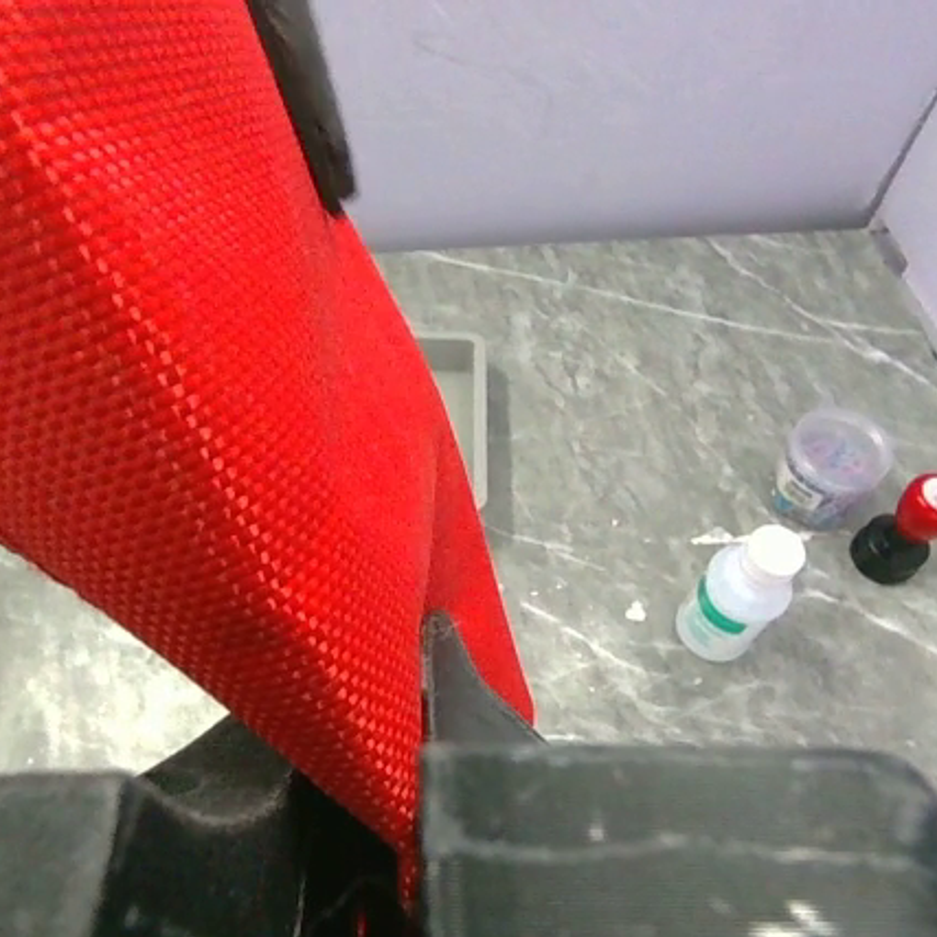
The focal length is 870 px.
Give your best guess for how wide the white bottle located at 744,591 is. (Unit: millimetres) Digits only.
43
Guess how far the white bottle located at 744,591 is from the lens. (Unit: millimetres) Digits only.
448
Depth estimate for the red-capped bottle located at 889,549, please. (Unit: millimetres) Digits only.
523
